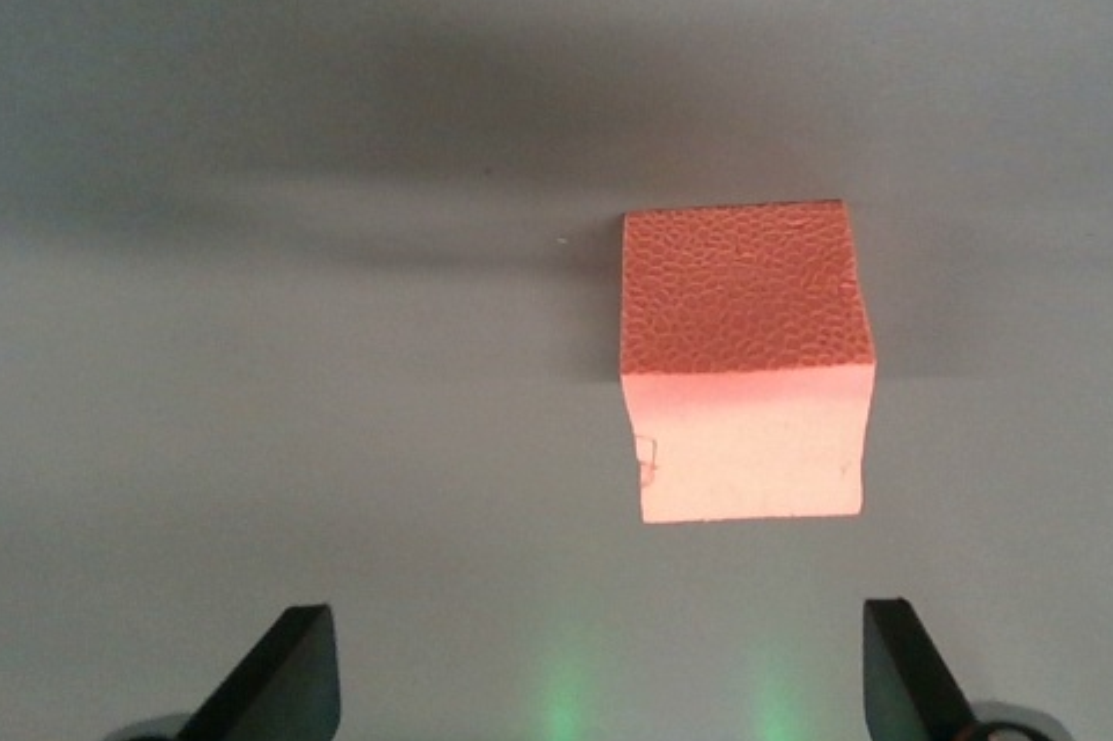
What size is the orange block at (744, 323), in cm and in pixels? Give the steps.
Actual span ~ 8.2 cm
Edge pixels: (740, 207), (753, 517)
Span in the image = sqrt((753 - 740)**2 + (517 - 207)**2) = 310 px
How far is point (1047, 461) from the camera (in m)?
0.316
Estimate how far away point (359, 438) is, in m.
0.311
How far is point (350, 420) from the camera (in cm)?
30.4
